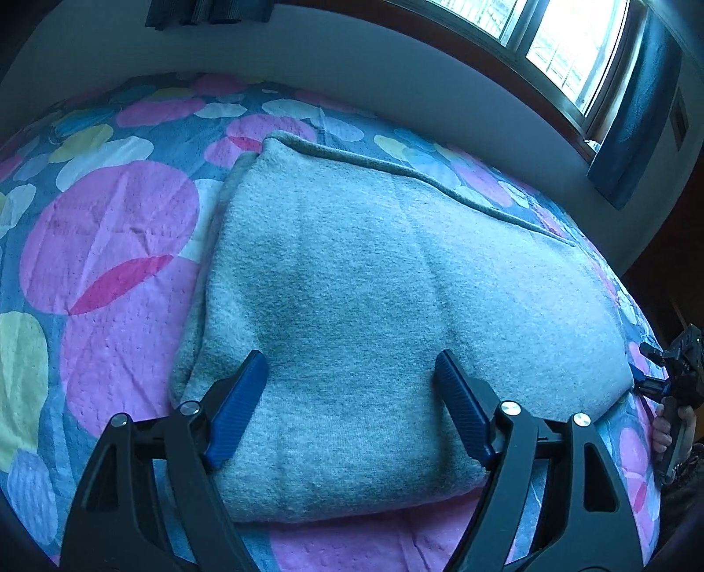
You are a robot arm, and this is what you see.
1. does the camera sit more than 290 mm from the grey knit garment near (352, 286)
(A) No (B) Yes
A
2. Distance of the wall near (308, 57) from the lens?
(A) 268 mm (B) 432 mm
B
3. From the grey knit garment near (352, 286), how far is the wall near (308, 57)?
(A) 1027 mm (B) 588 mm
B
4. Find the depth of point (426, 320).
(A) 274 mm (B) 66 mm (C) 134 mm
C
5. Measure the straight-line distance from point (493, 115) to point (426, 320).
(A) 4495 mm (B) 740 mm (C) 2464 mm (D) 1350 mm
B
